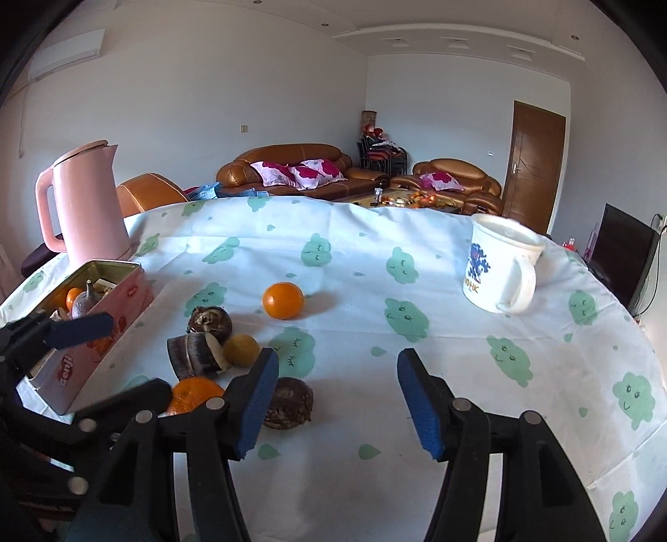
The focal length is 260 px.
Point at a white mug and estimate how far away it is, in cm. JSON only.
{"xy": [499, 281], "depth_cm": 24.1}
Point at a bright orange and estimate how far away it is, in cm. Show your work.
Pixel: (283, 298)
Opposite edges: (262, 301), (304, 301)
Apparent span = 304 - 262 = 42 px
Real span ≈ 4.0 cm
Distance = focal length * real span / apparent span = 260 * 4.0 / 42 = 24.8 cm
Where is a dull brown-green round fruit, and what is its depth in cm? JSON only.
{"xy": [241, 349], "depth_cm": 18.3}
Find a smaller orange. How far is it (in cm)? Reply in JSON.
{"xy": [191, 392], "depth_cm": 12.9}
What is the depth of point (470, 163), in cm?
327.7
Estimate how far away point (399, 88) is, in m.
3.31
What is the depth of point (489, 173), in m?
3.17
